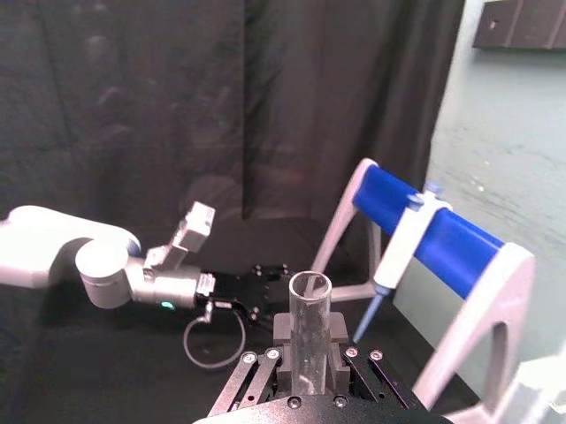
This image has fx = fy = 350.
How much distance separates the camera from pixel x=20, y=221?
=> Pixel x=20, y=221 sits about 0.44 m away.
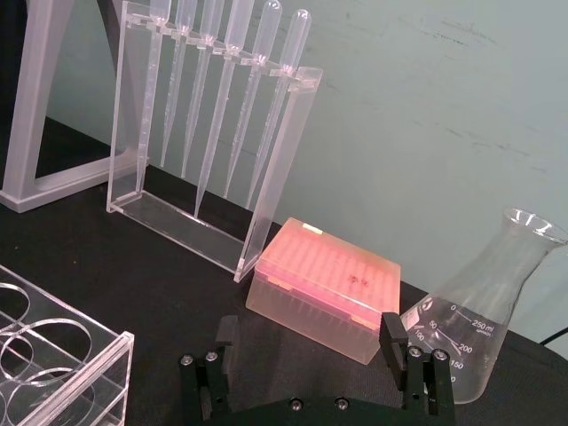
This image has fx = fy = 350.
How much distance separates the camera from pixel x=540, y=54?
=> Pixel x=540, y=54 sits about 0.50 m away.
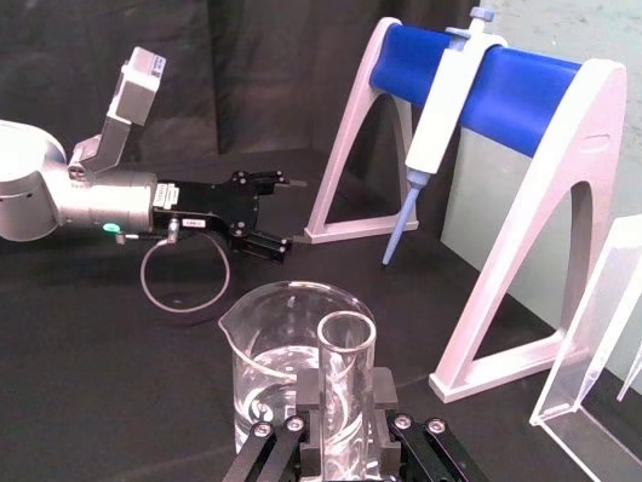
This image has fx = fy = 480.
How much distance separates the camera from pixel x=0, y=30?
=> Pixel x=0, y=30 sits about 0.66 m away.
